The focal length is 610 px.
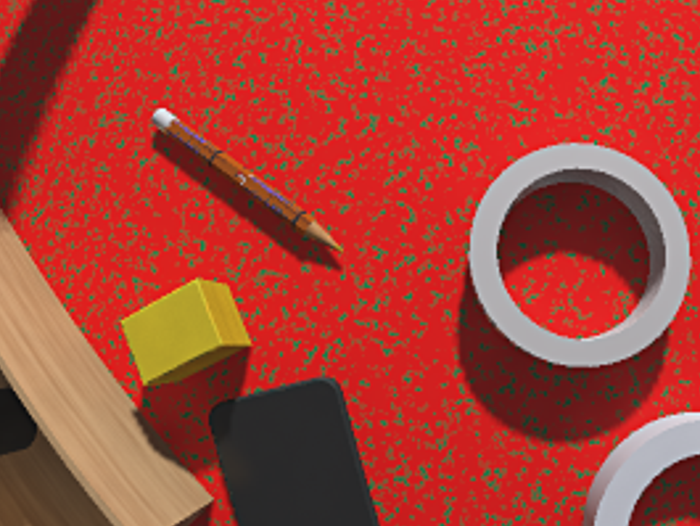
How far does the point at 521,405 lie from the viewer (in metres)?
0.27

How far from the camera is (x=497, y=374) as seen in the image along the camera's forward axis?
0.27 m

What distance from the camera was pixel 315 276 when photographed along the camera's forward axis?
29.2 cm

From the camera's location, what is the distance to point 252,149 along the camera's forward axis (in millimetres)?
307

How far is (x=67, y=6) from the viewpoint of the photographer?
0.35 meters

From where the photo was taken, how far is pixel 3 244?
311 mm

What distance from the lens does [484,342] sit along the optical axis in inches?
10.76

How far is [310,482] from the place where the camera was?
0.27 metres
